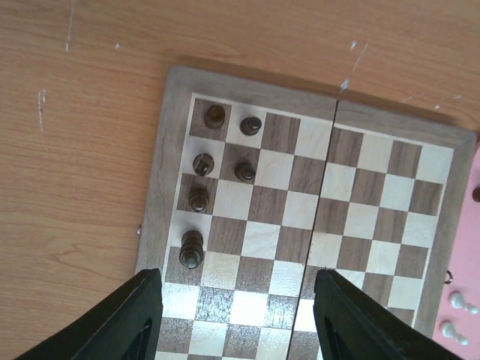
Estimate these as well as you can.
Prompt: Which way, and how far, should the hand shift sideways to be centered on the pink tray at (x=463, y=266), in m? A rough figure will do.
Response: right 0.24

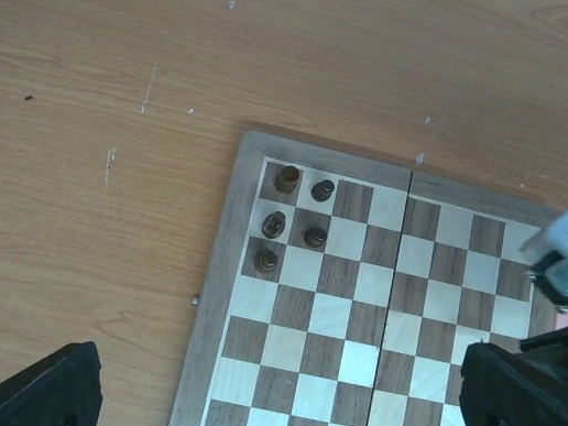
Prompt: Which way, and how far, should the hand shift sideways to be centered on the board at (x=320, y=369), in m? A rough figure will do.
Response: right 0.03

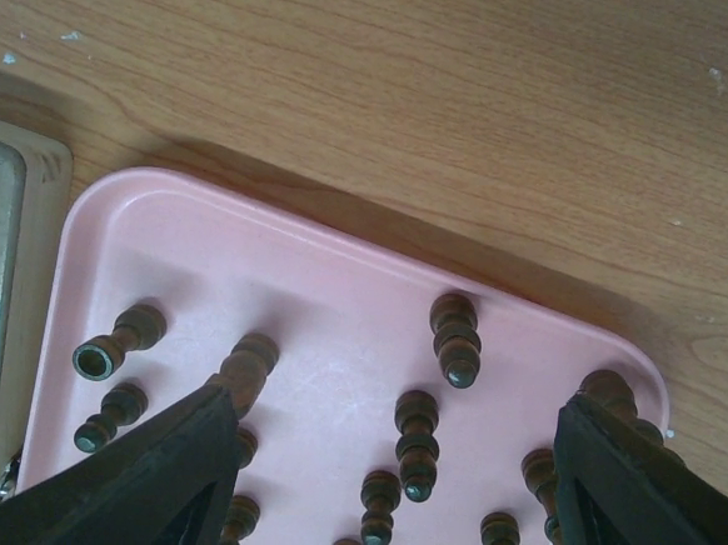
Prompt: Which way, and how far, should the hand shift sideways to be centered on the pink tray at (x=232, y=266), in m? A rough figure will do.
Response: left 0.06

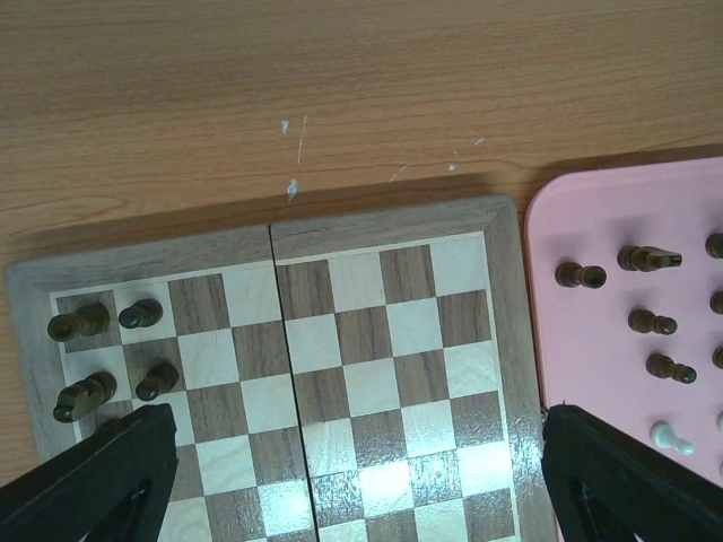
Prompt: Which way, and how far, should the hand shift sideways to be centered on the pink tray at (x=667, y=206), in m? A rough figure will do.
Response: right 0.20

